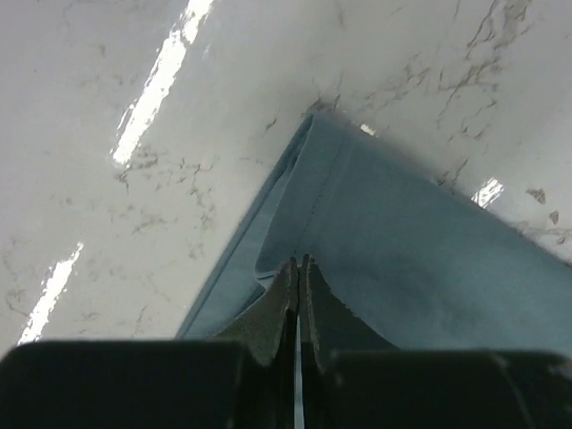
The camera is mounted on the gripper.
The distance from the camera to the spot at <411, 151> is 20.3 cm.
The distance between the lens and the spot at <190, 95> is 18.6 cm.
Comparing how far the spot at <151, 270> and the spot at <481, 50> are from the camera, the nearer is the spot at <481, 50>.
